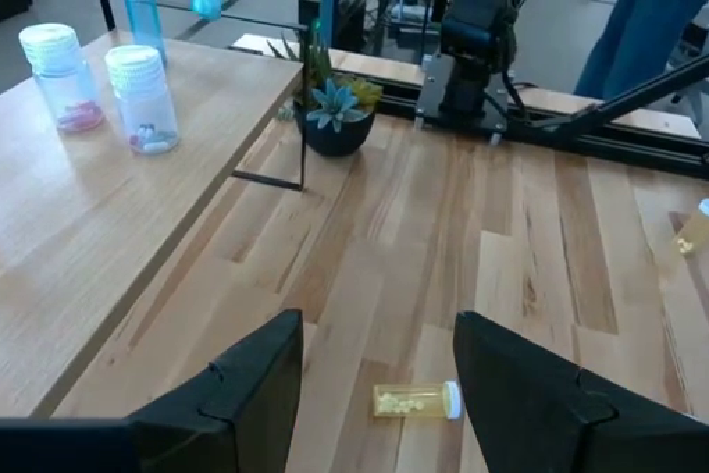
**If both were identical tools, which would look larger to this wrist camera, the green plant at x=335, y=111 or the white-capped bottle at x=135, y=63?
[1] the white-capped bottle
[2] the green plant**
[1] the white-capped bottle

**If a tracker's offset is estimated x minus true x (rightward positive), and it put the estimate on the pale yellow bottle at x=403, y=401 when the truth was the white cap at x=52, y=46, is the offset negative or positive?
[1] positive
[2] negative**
[1] positive

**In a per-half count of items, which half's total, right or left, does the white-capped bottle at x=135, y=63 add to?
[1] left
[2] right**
[1] left

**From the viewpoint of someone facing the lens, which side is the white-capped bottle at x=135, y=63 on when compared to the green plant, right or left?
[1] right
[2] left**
[1] right

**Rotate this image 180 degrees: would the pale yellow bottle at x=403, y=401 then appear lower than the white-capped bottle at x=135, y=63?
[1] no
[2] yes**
[1] no

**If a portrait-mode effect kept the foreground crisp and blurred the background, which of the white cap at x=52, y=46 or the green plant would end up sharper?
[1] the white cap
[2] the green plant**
[1] the white cap

